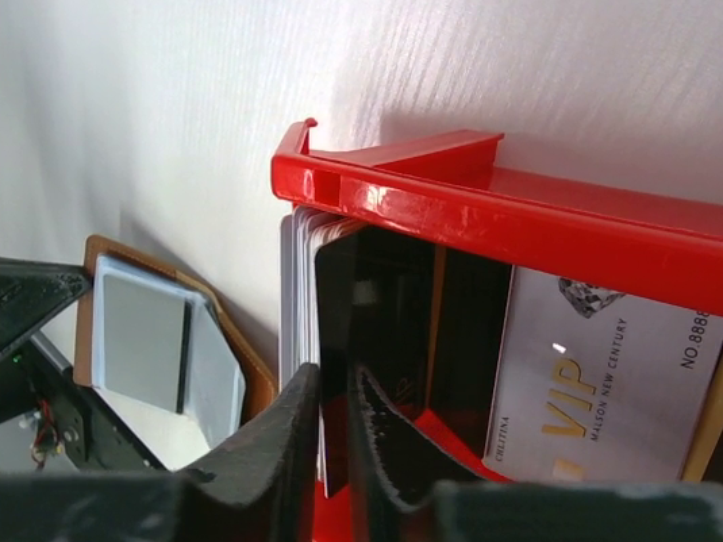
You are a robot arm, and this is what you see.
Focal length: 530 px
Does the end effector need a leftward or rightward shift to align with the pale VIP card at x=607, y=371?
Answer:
Should be right.
